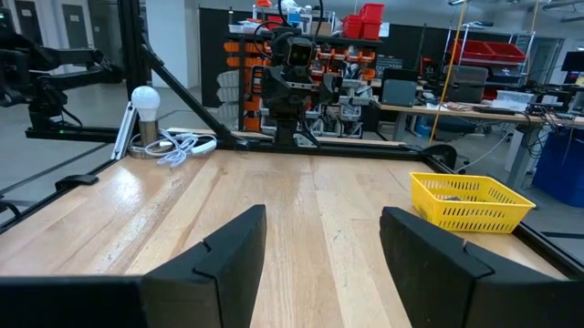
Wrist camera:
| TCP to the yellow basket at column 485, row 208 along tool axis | 280 millimetres. |
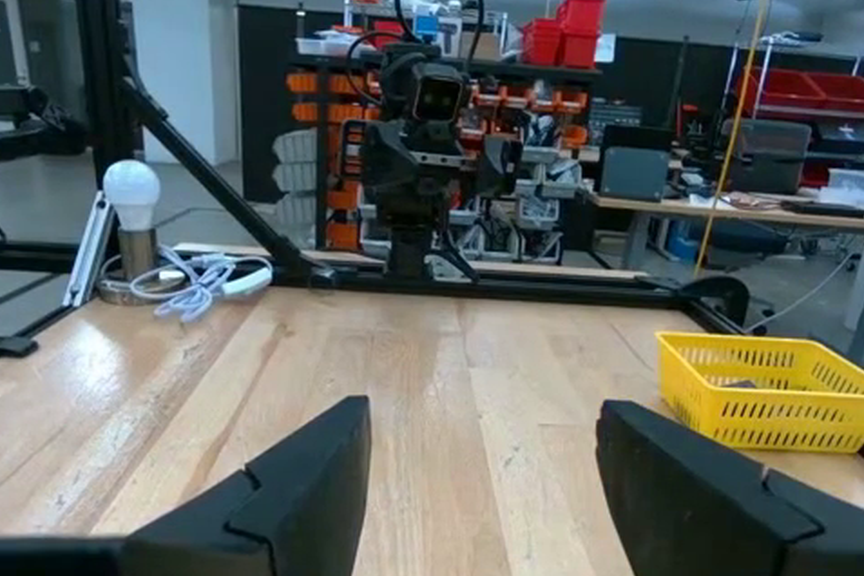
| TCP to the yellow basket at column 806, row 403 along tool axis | 280 millimetres. |
